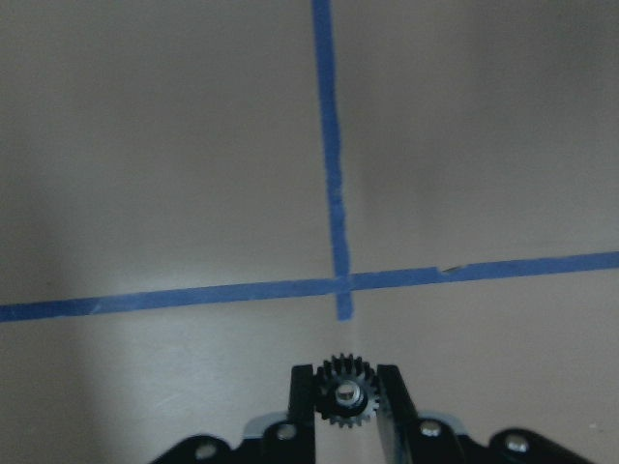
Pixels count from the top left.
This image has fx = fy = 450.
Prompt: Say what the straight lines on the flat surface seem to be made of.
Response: Blue adhesive tape

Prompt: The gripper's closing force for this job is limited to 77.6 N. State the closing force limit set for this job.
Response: 77.6 N

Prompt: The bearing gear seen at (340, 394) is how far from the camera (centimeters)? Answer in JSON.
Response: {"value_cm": 14.3}

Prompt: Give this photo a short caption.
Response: Gripper with a small gear above a taped surface

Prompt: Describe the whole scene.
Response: A dark gripper at the bottom of the view has a small, dark toothed gear between its fingers. Beyond it is a plain greyish surface marked with two strips of blue tape that cross near the middle. The rest of the surface looks empty.

